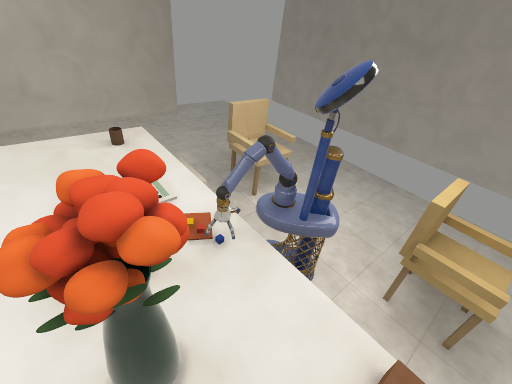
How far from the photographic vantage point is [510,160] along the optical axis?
3.67 m

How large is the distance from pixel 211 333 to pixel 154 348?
14.23 inches

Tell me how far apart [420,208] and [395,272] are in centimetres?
137.3

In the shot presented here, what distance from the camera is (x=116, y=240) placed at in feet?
1.26

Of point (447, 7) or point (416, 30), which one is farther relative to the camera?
point (416, 30)

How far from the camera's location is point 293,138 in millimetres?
3055

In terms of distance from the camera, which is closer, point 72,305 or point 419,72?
point 72,305

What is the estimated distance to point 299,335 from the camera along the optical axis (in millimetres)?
1019

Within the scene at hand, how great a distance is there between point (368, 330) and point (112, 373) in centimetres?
178.1

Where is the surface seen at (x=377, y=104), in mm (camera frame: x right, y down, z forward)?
(2328, -1676, 4846)

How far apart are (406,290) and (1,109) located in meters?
5.44

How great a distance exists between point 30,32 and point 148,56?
1.54 metres

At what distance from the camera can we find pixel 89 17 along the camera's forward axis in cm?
365.5

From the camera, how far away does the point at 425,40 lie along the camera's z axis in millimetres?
4006

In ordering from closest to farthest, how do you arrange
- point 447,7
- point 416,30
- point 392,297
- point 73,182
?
point 73,182, point 392,297, point 447,7, point 416,30

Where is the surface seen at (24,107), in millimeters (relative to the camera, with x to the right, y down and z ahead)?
(-3373, -1231, 3686)

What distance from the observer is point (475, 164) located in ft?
13.07

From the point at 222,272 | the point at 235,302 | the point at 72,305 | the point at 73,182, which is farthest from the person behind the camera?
the point at 222,272

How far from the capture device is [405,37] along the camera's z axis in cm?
419.4

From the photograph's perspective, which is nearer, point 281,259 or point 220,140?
point 281,259

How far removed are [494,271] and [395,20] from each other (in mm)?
4251

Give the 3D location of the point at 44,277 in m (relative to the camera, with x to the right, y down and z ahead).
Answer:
(-0.333, 0.135, 0.398)

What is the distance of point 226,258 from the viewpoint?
129.9 centimetres
